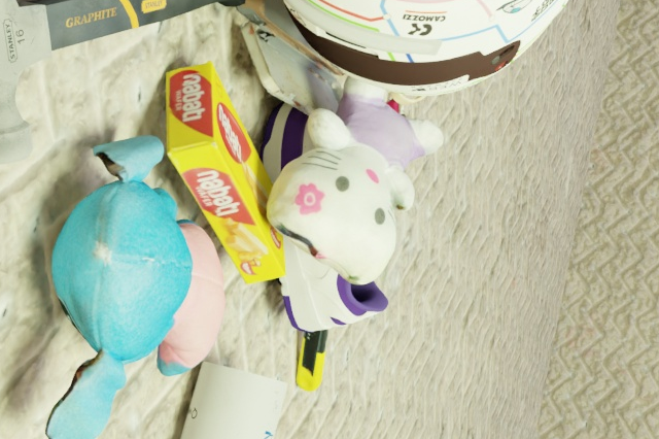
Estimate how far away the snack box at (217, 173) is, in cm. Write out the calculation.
Edge pixels: (170, 70), (276, 278)
True size ≈ 20.2 cm
Size in pixels = √((276 - 170)² + (278 - 70)²) = 233 px
Focal length ≈ 940 px
Distance from the camera = focal length · true size / size in pixels = 940 · 20.2 / 233 = 81.5 cm
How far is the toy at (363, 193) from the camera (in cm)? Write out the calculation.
Edge pixels: (385, 90), (303, 250)
True size ≈ 16.7 cm
Size in pixels = √((385 - 303)² + (250 - 90)²) = 180 px
Distance from the camera = focal length · true size / size in pixels = 940 · 16.7 / 180 = 87.2 cm
